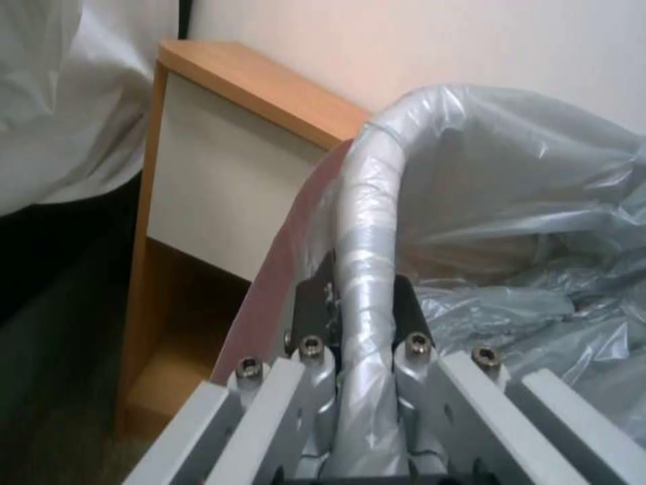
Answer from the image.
### From the viewpoint of this shot, is the surface at column 49, row 342 under 100 cm away?
Yep.

### Tell me whether the surface at column 518, row 181 is closer to the camera than the surface at column 86, row 376.
Yep.

### What's the depth to the surface at column 443, row 56?
61.7 cm.

### nearer the camera? the surface at column 131, row 320 or the surface at column 262, row 104
The surface at column 262, row 104.

### Tell me the distance from the viewpoint to the surface at column 331, row 60.
62.2 cm.

